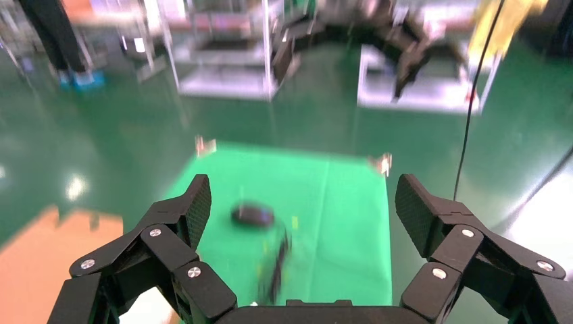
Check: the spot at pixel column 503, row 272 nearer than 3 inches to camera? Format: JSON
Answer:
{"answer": false}
